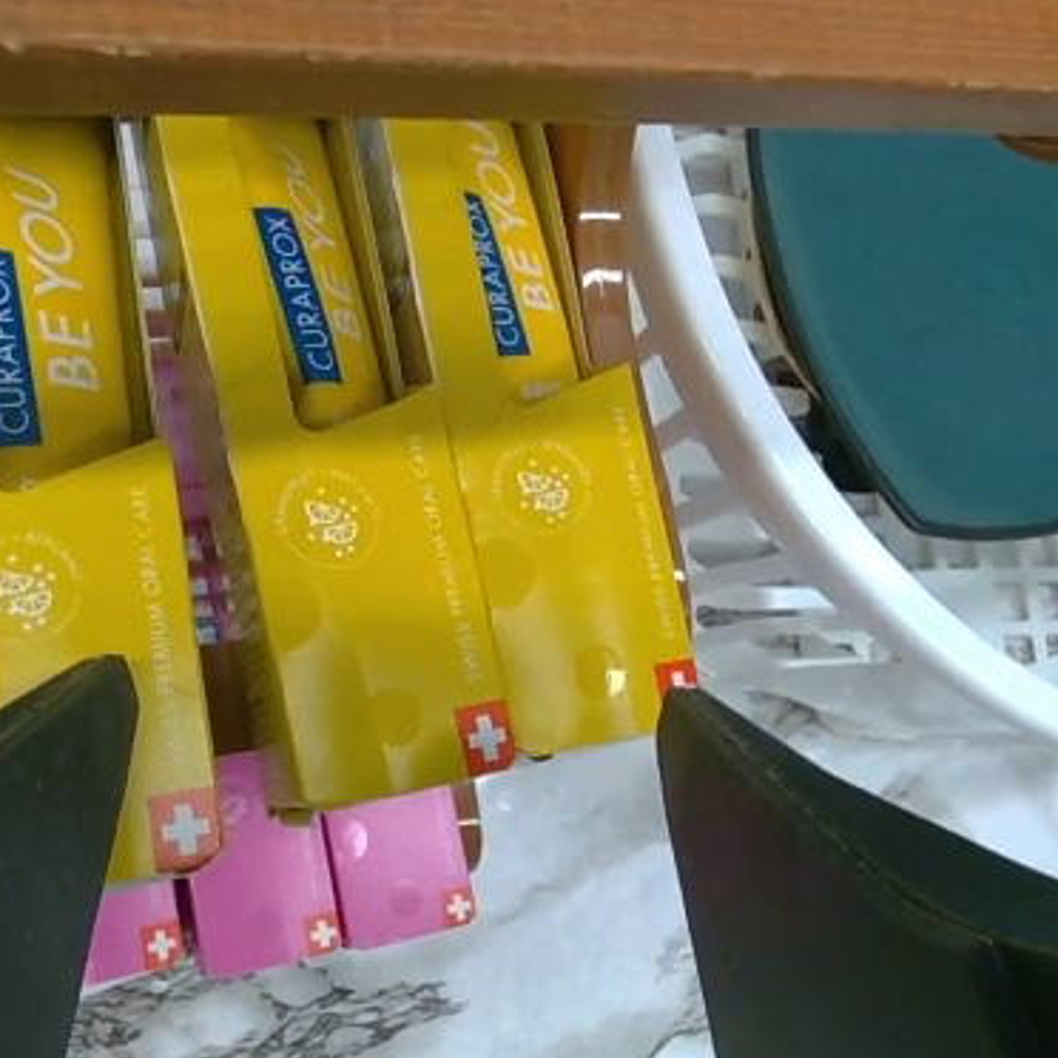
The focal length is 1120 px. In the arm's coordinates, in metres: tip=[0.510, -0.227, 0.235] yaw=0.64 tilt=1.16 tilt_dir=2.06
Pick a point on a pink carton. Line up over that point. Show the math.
Pink carton: pixel (396, 851)
Where the gripper would land: (357, 726)
Error right in the picture ≈ 0.049 m
Error up in the picture ≈ -0.015 m
Picture right, in the arm's axes = (cos(yaw), sin(yaw)) = (cos(0.64), sin(0.64)) = (0.802, 0.597)
Picture up, in the arm's axes = (-sin(yaw), cos(yaw)) = (-0.597, 0.802)
Move = error right * picture right + error up * picture up = 0.049 * (0.802, 0.597) + (-0.015) * (-0.597, 0.802) = (0.048, 0.017) m
Target = tip + move = (0.510, -0.227) + (0.048, 0.017) = (0.558, -0.210) m
Length of the move = sqrt(0.048^2 + 0.017^2) = 0.051 m
Already lined up (within 0.02 m)? 0.051 >= 0.02, so no
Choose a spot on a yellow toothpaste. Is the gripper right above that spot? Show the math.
Yellow toothpaste: pixel (35, 177)
Where the gripper would land: (357, 726)
Error right in the picture ≈ -0.051 m
Error up in the picture ≈ 0.083 m
Picture right, in the arm's axes = (cos(yaw), sin(yaw)) = (cos(0.64), sin(0.64)) = (0.802, 0.597)
Picture up, in the arm's axes = (-sin(yaw), cos(yaw)) = (-0.597, 0.802)
Move = error right * picture right + error up * picture up = -0.051 * (0.802, 0.597) + 0.083 * (-0.597, 0.802) = (-0.090, 0.036) m
Target = tip + move = (0.510, -0.227) + (-0.090, 0.036) = (0.420, -0.191) m
Length of the move = sqrt((-0.090)^2 + 0.036^2) = 0.097 m
Lined up (within 0.02 m)? 0.097 >= 0.02, so no
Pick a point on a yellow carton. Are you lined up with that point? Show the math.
Yellow carton: pixel (46, 524)
Where the gripper would land: (357, 726)
Error right in the picture ≈ -0.045 m
Error up in the picture ≈ 0.026 m
Picture right, in the arm's axes = (cos(yaw), sin(yaw)) = (cos(0.64), sin(0.64)) = (0.802, 0.597)
Picture up, in the arm's axes = (-sin(yaw), cos(yaw)) = (-0.597, 0.802)
Move = error right * picture right + error up * picture up = -0.045 * (0.802, 0.597) + 0.026 * (-0.597, 0.802) = (-0.052, -0.006) m
Target = tip + move = (0.510, -0.227) + (-0.052, -0.006) = (0.458, -0.233) m
Length of the move = sqrt((-0.052)^2 + (-0.006)^2) = 0.052 m
Lined up (within 0.02 m)? 0.052 >= 0.02, so no
